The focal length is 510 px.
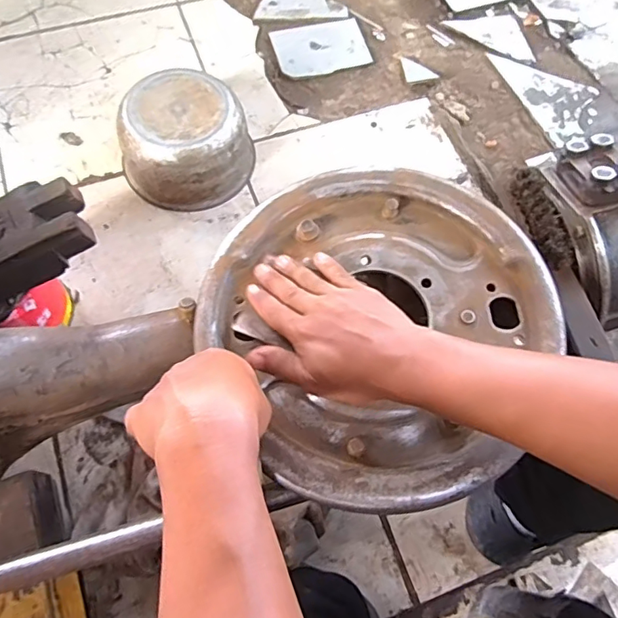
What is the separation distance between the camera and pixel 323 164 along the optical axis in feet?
3.15

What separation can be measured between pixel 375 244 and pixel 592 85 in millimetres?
868

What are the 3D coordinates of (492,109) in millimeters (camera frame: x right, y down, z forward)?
(364, -396, 1016)

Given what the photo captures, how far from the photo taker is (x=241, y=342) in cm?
44.3

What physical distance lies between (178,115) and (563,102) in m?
0.74

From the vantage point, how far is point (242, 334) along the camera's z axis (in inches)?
17.21

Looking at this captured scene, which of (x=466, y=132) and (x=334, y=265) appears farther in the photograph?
(x=466, y=132)

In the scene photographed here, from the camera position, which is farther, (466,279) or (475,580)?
(475,580)

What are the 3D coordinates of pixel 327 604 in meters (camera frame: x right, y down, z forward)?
(0.019, 0.313, 0.542)

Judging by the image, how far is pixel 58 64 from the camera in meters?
1.00

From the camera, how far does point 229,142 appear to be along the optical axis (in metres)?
0.83

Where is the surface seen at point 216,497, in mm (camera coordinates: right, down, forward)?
(-45, 92, 248)

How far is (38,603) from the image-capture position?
0.51m

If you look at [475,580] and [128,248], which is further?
[128,248]

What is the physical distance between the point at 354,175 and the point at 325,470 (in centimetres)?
27.0

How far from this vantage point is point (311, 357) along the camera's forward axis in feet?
1.26

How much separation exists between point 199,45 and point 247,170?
0.33 meters

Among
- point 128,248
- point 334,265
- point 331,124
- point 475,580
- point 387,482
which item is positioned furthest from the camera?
point 331,124

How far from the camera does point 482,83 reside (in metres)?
1.03

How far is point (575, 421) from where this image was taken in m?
0.29

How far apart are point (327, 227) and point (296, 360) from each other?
0.480ft

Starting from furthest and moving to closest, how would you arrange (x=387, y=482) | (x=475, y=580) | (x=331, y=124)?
(x=331, y=124) → (x=475, y=580) → (x=387, y=482)

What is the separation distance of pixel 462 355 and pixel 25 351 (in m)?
0.35
